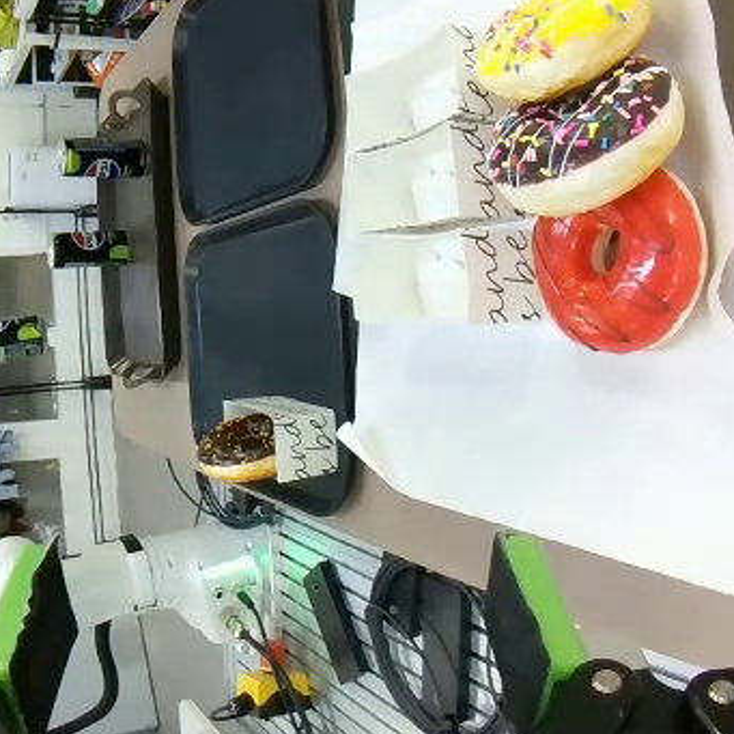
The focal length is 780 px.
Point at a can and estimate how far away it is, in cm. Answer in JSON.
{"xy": [80, 246], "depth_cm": 108.0}
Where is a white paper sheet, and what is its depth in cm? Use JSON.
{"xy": [640, 459], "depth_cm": 33.9}
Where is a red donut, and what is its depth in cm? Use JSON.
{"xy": [623, 265], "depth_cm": 31.8}
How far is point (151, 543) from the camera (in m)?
1.185
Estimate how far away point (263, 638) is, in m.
1.069
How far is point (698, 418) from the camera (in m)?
0.309
